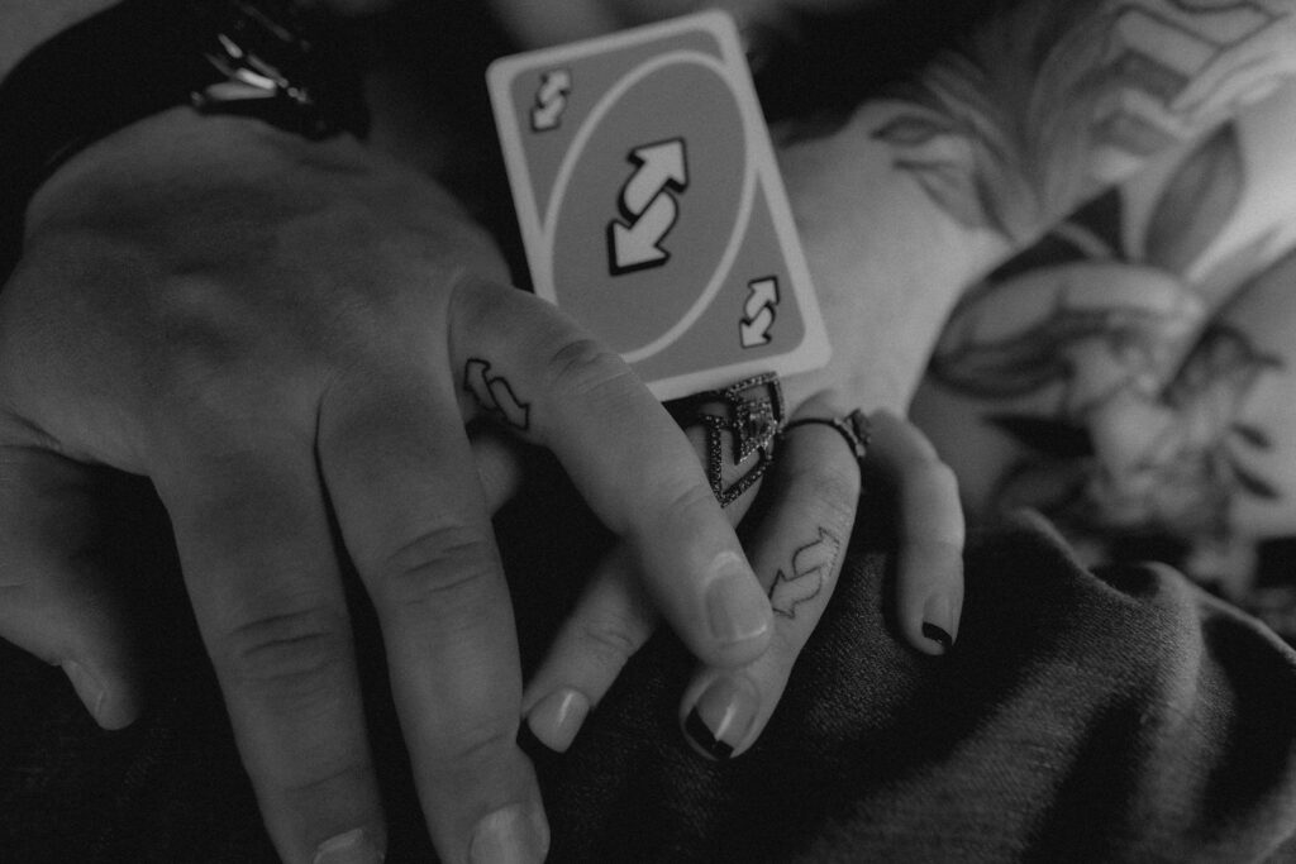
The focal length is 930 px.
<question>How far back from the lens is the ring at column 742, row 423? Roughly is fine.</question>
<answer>The camera is 20 cm from the ring at column 742, row 423.</answer>
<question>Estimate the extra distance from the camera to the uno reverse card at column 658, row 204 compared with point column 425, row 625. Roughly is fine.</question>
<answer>by 7 cm</answer>
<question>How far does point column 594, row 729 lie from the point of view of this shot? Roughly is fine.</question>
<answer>Roughly 16 cm.</answer>
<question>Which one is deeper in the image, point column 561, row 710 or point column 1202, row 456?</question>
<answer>Point column 1202, row 456, it's more distant.</answer>
